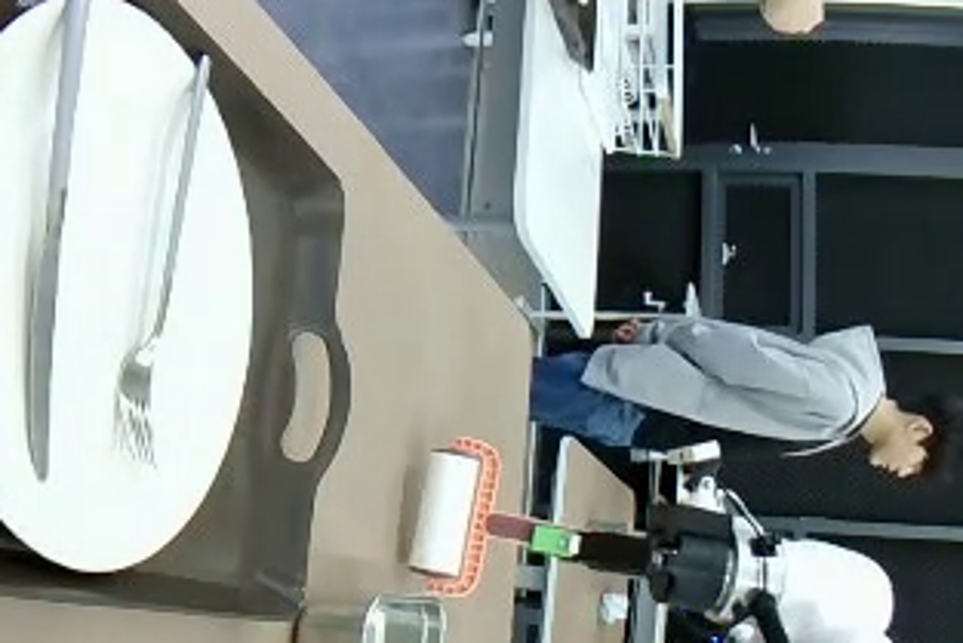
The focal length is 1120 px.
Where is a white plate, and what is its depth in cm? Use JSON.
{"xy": [106, 515], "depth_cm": 49.4}
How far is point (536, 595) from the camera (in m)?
2.254
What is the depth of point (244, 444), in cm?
65.0
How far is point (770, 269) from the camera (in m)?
4.358
